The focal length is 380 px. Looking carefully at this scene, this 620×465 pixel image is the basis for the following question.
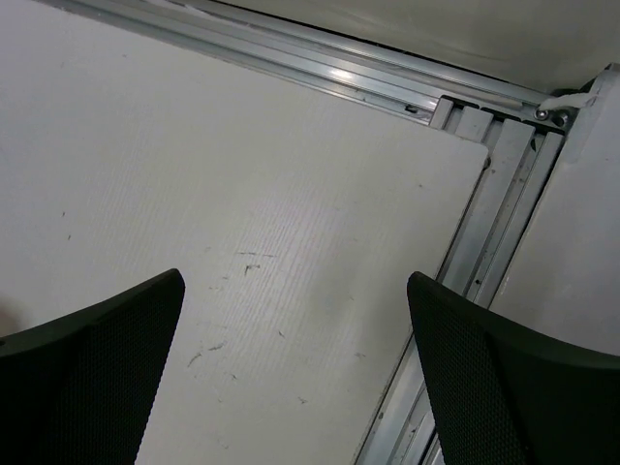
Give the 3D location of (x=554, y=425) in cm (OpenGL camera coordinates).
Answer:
(4.0, -3.0, -6.1)

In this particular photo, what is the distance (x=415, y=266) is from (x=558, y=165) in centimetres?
11.2

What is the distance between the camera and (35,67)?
0.35 m

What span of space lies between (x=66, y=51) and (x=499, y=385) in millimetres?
418

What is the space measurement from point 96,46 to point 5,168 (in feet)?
0.47

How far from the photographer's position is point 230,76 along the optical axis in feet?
0.98

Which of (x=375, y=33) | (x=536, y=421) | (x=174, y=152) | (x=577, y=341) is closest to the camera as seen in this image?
(x=536, y=421)

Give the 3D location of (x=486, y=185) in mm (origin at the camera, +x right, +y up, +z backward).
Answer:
(118, 35, -253)

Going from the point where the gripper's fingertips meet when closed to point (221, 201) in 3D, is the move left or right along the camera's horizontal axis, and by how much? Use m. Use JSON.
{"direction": "left", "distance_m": 0.063}

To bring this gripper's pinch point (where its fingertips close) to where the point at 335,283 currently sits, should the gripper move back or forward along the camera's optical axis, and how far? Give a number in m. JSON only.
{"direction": "forward", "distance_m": 0.122}

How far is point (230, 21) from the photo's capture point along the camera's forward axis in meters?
0.30

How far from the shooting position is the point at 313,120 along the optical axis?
282mm

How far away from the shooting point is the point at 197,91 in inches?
12.04

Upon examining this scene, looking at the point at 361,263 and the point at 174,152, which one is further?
the point at 174,152

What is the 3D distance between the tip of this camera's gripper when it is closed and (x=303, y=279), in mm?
128

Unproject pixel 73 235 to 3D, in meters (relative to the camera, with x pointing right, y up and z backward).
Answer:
(-0.206, 0.002, -0.327)

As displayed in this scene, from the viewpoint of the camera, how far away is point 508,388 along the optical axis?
74mm

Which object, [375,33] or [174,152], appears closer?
[375,33]

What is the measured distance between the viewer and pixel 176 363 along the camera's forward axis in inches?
11.70

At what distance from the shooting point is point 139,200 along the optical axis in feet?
1.03

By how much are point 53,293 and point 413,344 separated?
12.00 inches

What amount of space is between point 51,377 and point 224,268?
216 mm

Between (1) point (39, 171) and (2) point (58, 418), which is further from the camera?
(1) point (39, 171)

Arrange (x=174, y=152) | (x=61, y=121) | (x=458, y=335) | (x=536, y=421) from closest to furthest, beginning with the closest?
(x=536, y=421)
(x=458, y=335)
(x=174, y=152)
(x=61, y=121)

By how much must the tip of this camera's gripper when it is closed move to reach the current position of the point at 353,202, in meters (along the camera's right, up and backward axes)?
(0.037, 0.042, -0.122)

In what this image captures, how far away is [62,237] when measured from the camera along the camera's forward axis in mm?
330

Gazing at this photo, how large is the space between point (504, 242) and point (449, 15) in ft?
0.48
